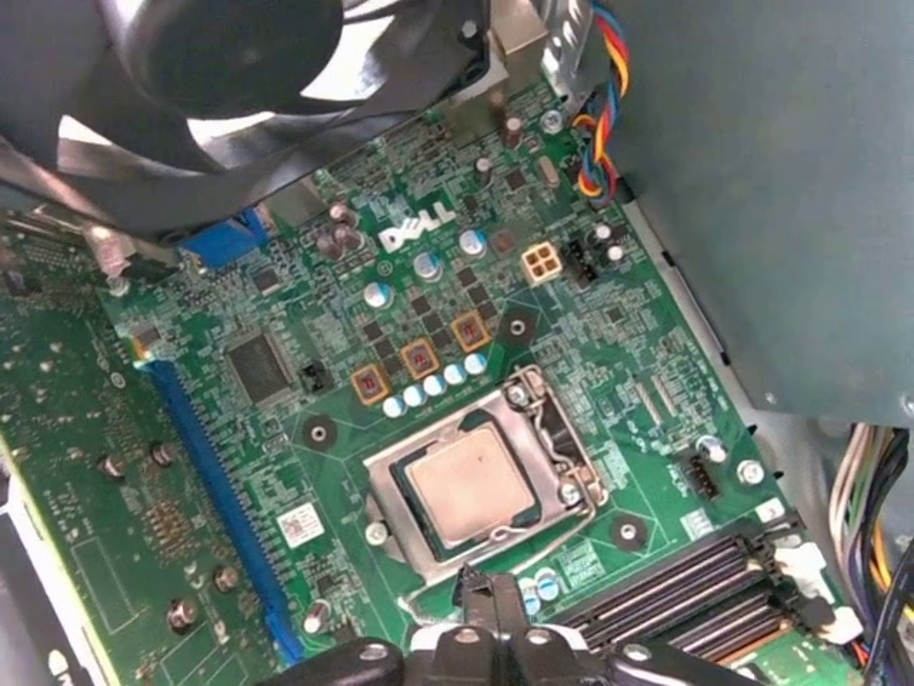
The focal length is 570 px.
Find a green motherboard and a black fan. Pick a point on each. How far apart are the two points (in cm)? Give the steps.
Green motherboard: pixel (312, 358), depth ≈ 19.1 cm
Black fan: pixel (132, 67), depth ≈ 8.7 cm
Gap in the image plane ≈ 4.7 cm
Depth gap = 19.1 - 8.7 = 10.4 cm
Straight-line distance = √(gap in the image plane² + depth gap²) = √(4.7² + 10.4²) = 11.4 cm
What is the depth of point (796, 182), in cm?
11.6
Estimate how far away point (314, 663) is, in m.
0.092
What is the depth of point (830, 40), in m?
0.091
